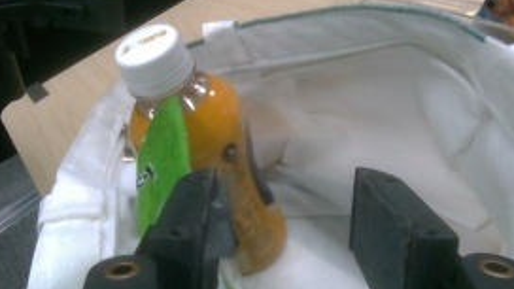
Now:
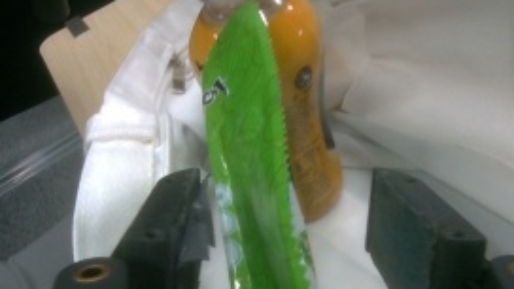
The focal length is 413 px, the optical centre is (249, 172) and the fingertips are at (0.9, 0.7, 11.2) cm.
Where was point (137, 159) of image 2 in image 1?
[84, 237]
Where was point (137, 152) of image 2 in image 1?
[85, 229]
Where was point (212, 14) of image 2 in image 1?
[144, 107]
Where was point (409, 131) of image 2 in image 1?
[342, 179]
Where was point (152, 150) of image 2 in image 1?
[99, 226]
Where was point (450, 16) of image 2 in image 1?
[363, 80]
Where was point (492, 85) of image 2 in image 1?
[407, 137]
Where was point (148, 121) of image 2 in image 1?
[96, 198]
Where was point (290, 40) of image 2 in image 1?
[213, 123]
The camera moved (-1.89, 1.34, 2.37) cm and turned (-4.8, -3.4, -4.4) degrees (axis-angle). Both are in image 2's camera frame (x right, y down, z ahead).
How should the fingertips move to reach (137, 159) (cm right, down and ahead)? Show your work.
In image 1: (84, 237)
Lens distortion: small
With the camera's turn undone = (84, 237) rotated by (4.8, 3.4, 4.4) degrees = (110, 189)
Shift in y = 189 - 159 = 30 px
Pixels from centre = 189 - 172 = 17 px
Depth = (focal length × move down - pixels from centre × move ahead) / shift = (413 × 1.34 - 17 × 2.37) / 30 = (553.42 - 40.29) / 30 = 513.13 / 30 = 17.1 cm
Right of the camera = (x - centre x) × depth / focal length = (137 - 249) × 17.1 / 413 = -4.6 cm
Down from the camera = (y - centre y) × depth / focal length = (159 - 172) × 17.1 / 413 = -0.5 cm
Offset = (right, down, depth) - fingertips = (-4.6, -0.5, 17.1) - (0.9, 0.7, 11.2) = (-5.5, -1.2, 5.9) cm
Between the fingers? no
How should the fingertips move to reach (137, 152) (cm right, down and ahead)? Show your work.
In image 1: (85, 229)
Lens distortion: small
With the camera's turn undone = (85, 229) rotated by (4.8, 3.4, 4.4) degrees = (111, 182)
Shift in y = 182 - 152 = 30 px
Pixels from centre = 182 - 172 = 10 px
Depth = (focal length × move down - pixels from centre × move ahead) / shift = (413 × 1.34 - 10 × 2.37) / 30 = (553.42 - 23.7) / 30 = 529.72 / 30 = 17.7 cm
Right of the camera = (x - centre x) × depth / focal length = (137 - 249) × 17.7 / 413 = -4.8 cm
Down from the camera = (y - centre y) × depth / focal length = (152 - 172) × 17.7 / 413 = -0.9 cm
Offset = (right, down, depth) - fingertips = (-4.8, -0.9, 17.7) - (0.9, 0.7, 11.2) = (-5.7, -1.6, 6.5) cm
Between the fingers? no
